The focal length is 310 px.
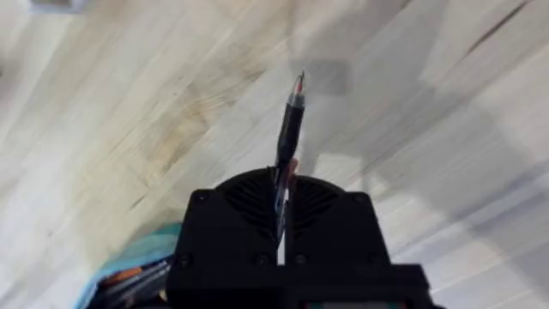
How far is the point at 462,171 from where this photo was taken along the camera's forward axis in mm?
279

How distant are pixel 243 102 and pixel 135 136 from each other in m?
0.14

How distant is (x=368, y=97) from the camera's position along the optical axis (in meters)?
0.28

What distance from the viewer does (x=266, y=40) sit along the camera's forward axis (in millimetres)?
283

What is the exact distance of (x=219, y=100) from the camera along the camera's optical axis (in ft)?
1.04

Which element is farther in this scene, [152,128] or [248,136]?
[152,128]

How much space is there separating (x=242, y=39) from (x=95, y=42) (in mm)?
164

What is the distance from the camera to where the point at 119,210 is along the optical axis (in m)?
0.40

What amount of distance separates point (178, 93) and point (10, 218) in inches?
14.42

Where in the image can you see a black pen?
[288, 129]

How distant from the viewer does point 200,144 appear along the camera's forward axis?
339 mm

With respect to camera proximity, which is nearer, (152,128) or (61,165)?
(152,128)

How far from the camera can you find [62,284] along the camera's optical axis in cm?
48.8

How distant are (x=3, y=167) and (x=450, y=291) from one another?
580 mm

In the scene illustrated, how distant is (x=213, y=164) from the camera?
34.4 cm

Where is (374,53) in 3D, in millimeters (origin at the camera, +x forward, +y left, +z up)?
(264, -81, 81)

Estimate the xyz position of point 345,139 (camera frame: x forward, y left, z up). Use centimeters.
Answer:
(29.6, -6.3, 1.0)

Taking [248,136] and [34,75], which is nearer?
[248,136]
